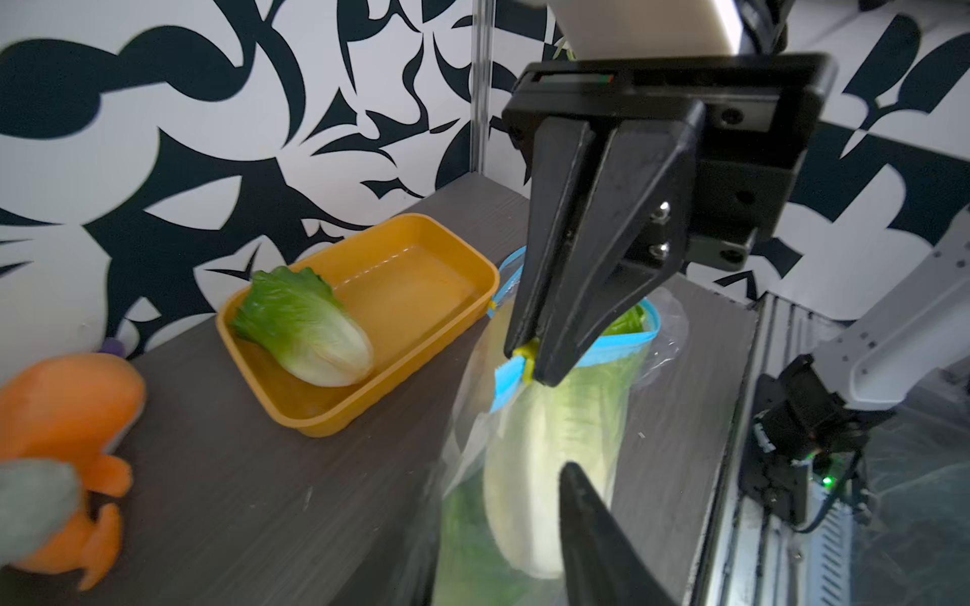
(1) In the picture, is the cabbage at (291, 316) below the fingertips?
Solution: No.
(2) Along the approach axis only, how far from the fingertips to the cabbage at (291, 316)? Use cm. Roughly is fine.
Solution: The approach-axis offset between the TCP and the cabbage at (291, 316) is 29 cm.
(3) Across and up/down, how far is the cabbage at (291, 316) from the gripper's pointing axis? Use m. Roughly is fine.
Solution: To center the cabbage at (291, 316) on the tool axis, the gripper moves 0.25 m to the left and 0.12 m down.
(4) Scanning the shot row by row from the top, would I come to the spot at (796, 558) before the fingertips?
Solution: No.
